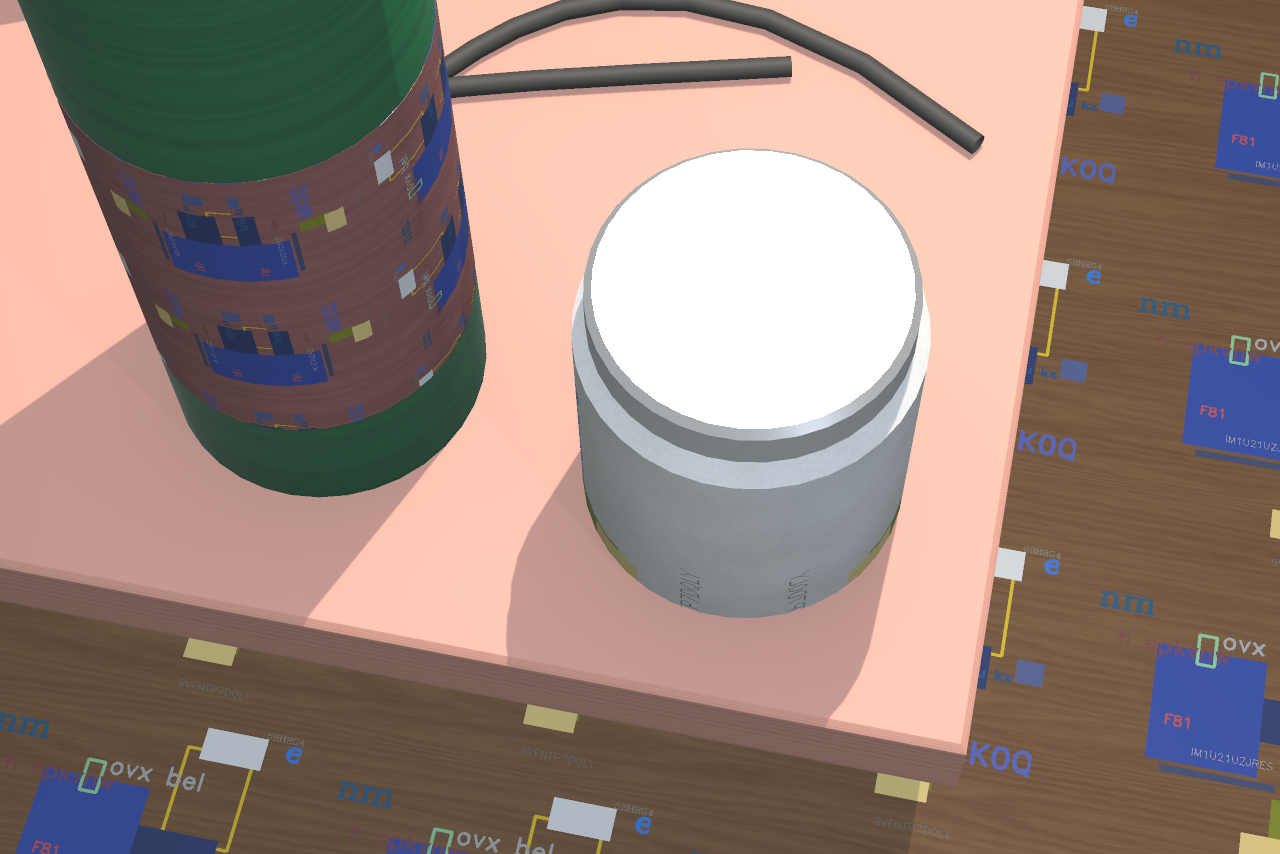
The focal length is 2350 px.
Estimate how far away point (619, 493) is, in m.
0.584
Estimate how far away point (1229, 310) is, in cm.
146.2
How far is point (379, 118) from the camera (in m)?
0.510
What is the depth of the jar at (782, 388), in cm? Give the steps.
Physical size: about 8.4 cm
Opposite edges: (572, 351), (917, 413)
Size in pixels = sqrt((917 - 572)^2 + (413 - 351)^2) = 351 px
Depth = focal length * physical size / size in pixels = 2350 * 8.4 / 351 = 56.2 cm
